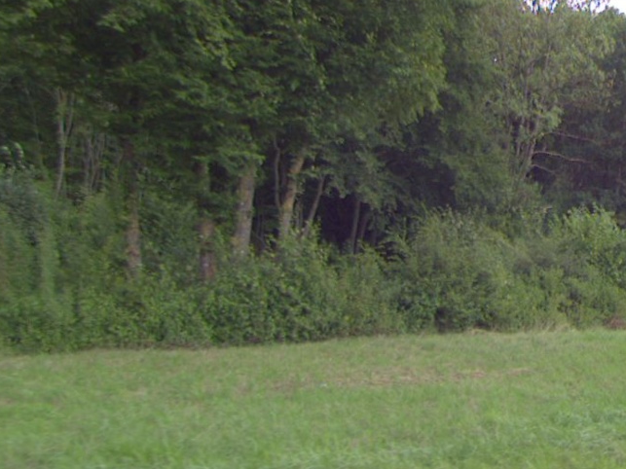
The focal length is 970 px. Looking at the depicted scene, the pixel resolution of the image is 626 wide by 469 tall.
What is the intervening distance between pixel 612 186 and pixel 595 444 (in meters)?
46.9

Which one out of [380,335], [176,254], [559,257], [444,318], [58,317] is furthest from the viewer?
[559,257]

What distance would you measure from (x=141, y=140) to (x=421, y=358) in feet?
20.0

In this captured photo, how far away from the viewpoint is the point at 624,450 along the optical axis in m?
7.73

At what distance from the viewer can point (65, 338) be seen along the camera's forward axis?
50.6ft

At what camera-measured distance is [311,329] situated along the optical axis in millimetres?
16535

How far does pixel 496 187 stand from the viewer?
41.8 m

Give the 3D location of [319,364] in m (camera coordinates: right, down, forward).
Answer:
(0.12, 1.76, 13.81)

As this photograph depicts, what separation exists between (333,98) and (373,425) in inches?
367

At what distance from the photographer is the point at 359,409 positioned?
33.0ft

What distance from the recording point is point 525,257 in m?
20.9

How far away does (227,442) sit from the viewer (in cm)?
798

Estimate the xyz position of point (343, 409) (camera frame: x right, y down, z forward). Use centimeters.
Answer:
(32, 174, 1006)

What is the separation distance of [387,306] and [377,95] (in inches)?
148

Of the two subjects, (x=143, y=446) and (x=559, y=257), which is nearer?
(x=143, y=446)

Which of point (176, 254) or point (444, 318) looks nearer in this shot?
point (444, 318)

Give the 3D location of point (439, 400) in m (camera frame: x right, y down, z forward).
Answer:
(1.36, 1.73, 10.38)

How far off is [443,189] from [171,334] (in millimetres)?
26719

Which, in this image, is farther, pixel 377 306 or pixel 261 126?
pixel 261 126

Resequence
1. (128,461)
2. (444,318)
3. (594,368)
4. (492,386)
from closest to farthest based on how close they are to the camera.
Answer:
(128,461)
(492,386)
(594,368)
(444,318)

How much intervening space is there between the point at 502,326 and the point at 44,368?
8804mm

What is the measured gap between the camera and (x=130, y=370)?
13.2 m

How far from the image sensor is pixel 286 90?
17.3 meters
